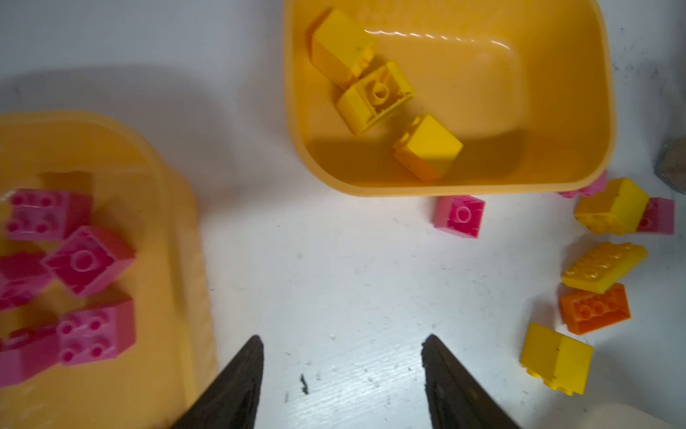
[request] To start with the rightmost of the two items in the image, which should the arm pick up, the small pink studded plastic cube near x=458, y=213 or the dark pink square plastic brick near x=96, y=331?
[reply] the small pink studded plastic cube
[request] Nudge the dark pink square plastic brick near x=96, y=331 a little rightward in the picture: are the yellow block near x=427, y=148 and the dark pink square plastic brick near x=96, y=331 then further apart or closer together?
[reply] closer together
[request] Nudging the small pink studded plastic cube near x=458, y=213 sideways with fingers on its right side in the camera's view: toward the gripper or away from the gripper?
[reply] toward the gripper
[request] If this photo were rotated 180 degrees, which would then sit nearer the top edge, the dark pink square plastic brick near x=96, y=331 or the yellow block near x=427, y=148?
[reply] the dark pink square plastic brick
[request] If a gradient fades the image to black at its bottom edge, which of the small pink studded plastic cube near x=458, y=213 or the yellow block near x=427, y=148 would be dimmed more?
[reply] the small pink studded plastic cube
